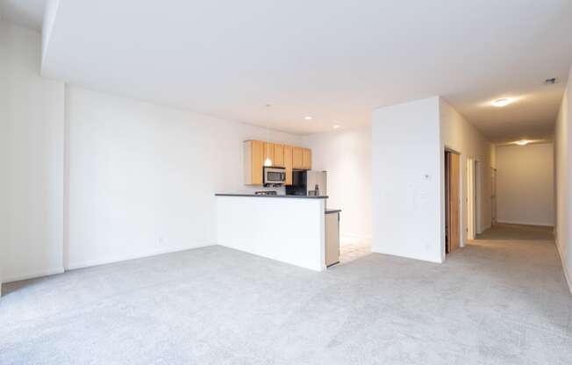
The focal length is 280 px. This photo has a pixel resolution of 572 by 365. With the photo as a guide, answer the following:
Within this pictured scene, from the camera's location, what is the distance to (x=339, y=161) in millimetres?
7238

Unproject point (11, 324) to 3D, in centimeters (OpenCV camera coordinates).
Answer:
(-241, 124, 247)

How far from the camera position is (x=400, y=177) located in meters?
4.88

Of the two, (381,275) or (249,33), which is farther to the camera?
(381,275)

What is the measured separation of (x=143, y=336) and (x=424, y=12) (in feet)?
11.6

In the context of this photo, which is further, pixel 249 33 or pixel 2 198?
pixel 2 198

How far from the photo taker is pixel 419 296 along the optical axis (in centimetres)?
310

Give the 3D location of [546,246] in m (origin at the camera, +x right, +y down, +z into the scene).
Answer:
(5.32, 1.30, 5.72)

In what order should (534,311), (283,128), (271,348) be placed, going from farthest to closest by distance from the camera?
(283,128) → (534,311) → (271,348)

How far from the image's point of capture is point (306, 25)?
100 inches

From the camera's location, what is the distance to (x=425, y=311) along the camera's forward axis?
8.83 feet

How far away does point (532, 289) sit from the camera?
3.27 metres

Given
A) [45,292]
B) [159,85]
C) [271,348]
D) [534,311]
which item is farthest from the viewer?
[159,85]

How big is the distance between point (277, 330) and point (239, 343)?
34cm

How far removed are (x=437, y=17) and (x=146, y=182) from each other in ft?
15.5

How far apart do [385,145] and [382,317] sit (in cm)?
329

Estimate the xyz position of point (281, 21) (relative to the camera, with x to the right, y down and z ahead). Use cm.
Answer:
(-4, -143, 249)

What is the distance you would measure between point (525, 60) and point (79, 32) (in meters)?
4.82

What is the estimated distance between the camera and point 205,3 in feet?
7.43

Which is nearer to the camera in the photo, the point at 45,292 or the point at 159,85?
the point at 45,292

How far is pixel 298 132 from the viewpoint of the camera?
25.0 ft

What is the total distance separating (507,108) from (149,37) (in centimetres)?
604

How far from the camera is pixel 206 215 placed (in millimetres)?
5793
